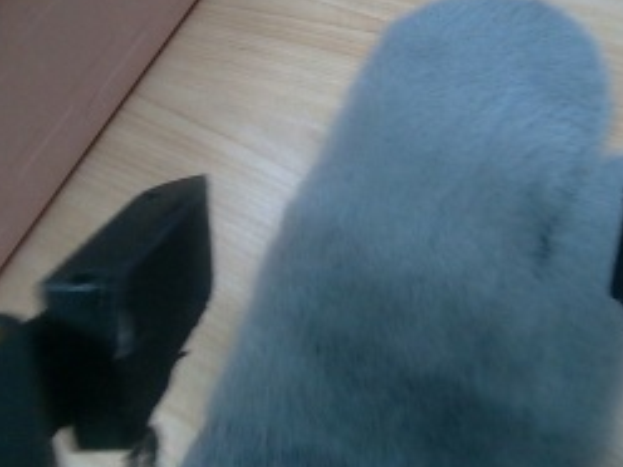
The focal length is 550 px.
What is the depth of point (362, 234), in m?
0.15
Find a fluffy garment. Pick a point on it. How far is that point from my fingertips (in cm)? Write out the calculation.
Where the fingertips would meet: at (401, 217), depth ≈ 11.2 cm
Fluffy garment: at (423, 372), depth ≈ 11.5 cm
Forward = object depth - fingertip depth = 11.5 - 11.2 = 0.3 cm
Right of the fingertips ≈ 0.5 cm
Down from the fingertips ≈ 3.3 cm
Distance = √(forward² + right² + down²) = √(0.3² + 0.5² + 3.3²) = 3.4 cm
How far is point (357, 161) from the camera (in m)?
0.16
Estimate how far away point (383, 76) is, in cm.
17.8
